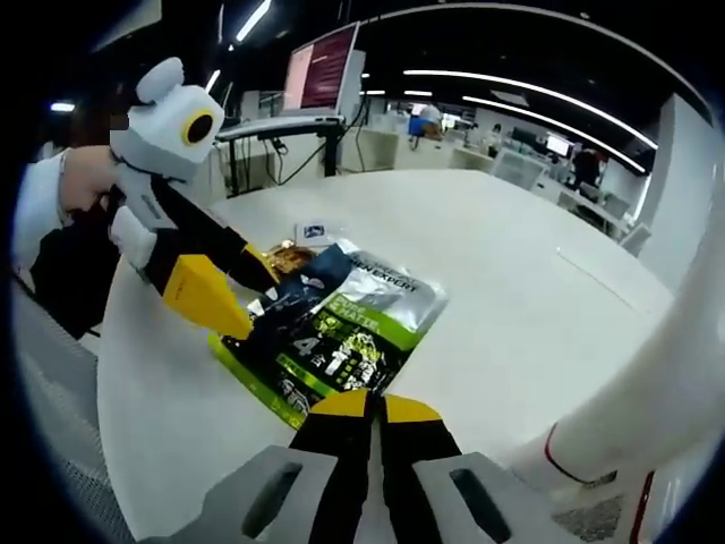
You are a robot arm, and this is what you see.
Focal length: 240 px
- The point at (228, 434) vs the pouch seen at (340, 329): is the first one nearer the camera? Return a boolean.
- True
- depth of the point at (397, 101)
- 4.162 m.
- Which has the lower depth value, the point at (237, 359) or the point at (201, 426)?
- The point at (201, 426).
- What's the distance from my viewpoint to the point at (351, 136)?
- 3.131 m.
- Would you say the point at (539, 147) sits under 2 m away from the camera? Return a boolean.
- False
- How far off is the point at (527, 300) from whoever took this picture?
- 0.204 m.
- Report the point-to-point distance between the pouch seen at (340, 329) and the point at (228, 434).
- 0.097 m.
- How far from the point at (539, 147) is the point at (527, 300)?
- 5.092 m.
